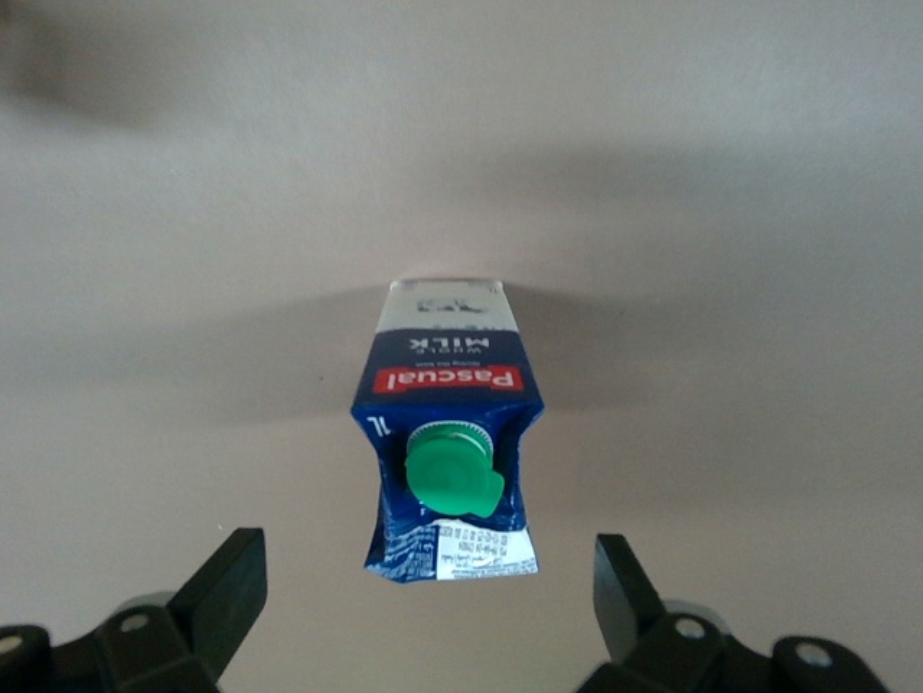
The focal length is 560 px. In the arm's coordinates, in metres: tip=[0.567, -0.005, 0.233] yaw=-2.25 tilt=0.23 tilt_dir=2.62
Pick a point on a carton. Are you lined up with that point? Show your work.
Carton: pixel (449, 448)
Going straight down, the gripper lands at: (432, 499)
Offset right in the image ≈ 0.007 m
Offset up in the image ≈ 0.020 m
Image right, in the arm's axes = (cos(yaw), sin(yaw)) = (cos(-2.25), sin(-2.25)) = (-0.628, -0.778)
Image up, in the arm's axes = (-sin(yaw), cos(yaw)) = (0.778, -0.628)
Move = offset right × image right + offset up × image up = 0.007 × (-0.628, -0.778) + 0.020 × (0.778, -0.628) = (0.011, -0.018) m
New position = tip + move = (0.567, -0.005) + (0.011, -0.018) = (0.578, -0.023) m
Length of the move = √(0.011² + (-0.018)²) = 0.021 m
Lined up (within 0.02 m)? 0.021 ≥ 0.02, so no
